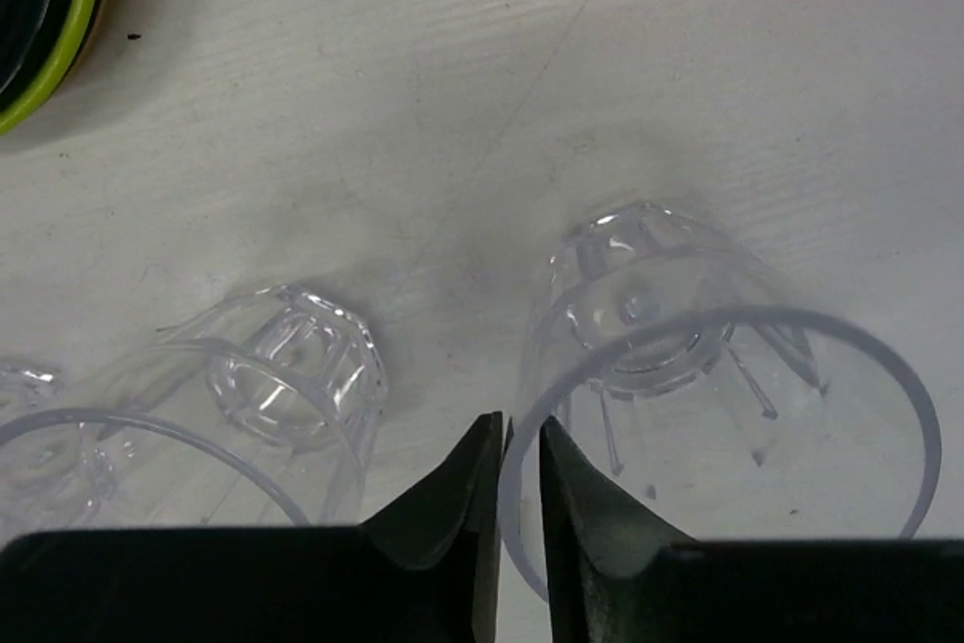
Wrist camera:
> The black plate at 34,56 sideways from the fingers: how far (cm)? A rough figure will do.
12 left
> Forward gap along the approach axis between gripper tips and the black plate at 34,56 (cm)? A rough figure will do. Digits only.
6
